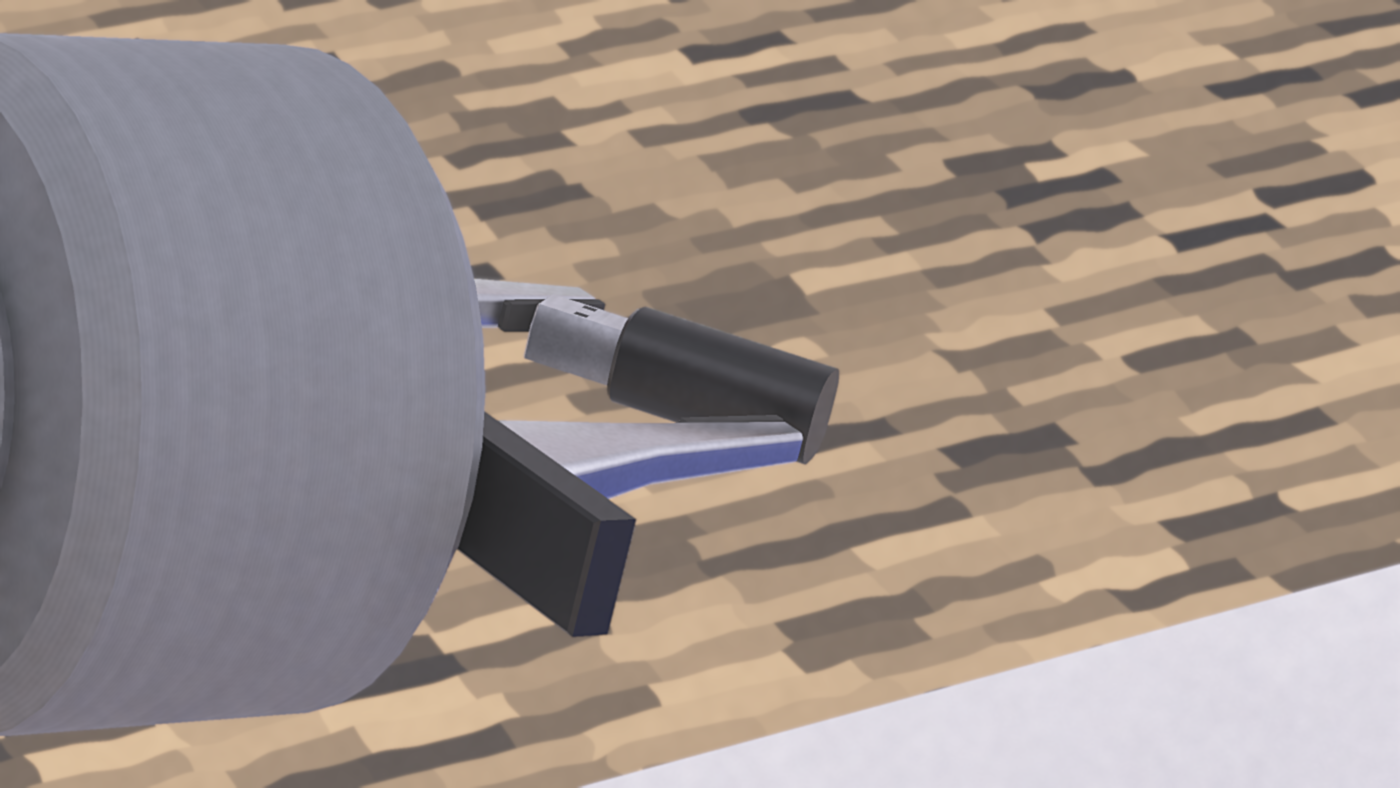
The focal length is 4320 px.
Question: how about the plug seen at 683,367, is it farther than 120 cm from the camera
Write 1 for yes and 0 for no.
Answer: 0

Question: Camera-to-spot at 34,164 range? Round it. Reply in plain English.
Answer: Looks like 46 cm.

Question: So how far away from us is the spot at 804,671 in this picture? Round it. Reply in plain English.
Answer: Depth: 250 cm.

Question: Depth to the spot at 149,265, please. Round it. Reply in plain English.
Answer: About 46 cm.

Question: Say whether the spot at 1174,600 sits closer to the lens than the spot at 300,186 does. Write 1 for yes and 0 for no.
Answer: 0

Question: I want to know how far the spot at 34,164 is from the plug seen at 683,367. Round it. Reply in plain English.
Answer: It comes to 11 cm.

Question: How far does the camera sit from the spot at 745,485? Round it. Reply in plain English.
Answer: 267 cm from the camera.

